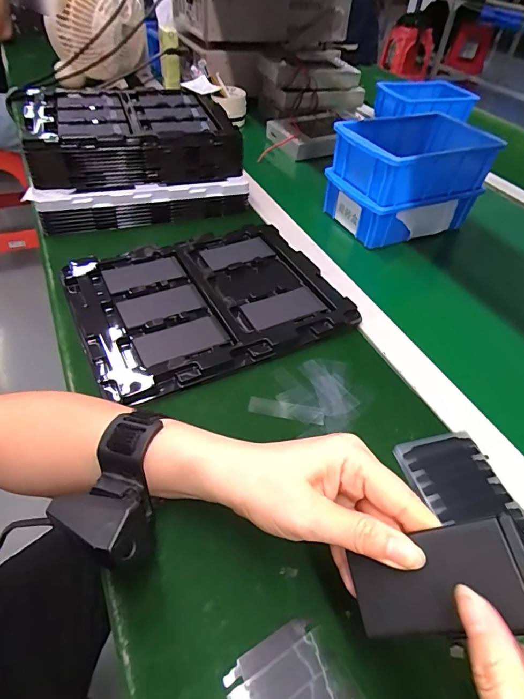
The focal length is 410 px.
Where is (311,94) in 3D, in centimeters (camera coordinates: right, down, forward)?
(10.4, -53.6, 86.1)

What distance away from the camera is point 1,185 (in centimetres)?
195.4

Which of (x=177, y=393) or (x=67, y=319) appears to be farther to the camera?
(x=67, y=319)

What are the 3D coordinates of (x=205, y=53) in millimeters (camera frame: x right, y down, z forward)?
(-114, -598, 829)

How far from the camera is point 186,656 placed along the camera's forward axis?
245mm

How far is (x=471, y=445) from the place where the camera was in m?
0.350

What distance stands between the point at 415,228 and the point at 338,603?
49.2cm

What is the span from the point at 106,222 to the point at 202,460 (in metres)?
0.426

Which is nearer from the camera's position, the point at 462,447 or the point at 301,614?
the point at 301,614

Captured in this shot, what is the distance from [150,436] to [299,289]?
0.917 feet

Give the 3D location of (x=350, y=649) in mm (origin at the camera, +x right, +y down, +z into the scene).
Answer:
(55, 186, 254)

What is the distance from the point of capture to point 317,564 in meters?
0.282

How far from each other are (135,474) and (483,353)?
1.597ft

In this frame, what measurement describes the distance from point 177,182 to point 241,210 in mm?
101

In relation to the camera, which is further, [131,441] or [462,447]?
[462,447]

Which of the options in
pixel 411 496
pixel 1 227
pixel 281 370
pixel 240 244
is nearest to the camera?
pixel 411 496

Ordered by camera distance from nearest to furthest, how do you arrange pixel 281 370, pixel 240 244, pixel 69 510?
pixel 69 510 → pixel 281 370 → pixel 240 244

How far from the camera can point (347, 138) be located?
54.6 cm

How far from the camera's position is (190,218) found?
1.941ft

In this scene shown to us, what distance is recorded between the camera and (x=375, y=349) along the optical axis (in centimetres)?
43.1

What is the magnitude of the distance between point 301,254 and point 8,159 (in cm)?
130.6

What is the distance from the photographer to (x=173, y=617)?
0.849 feet

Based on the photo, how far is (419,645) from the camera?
25.3 centimetres
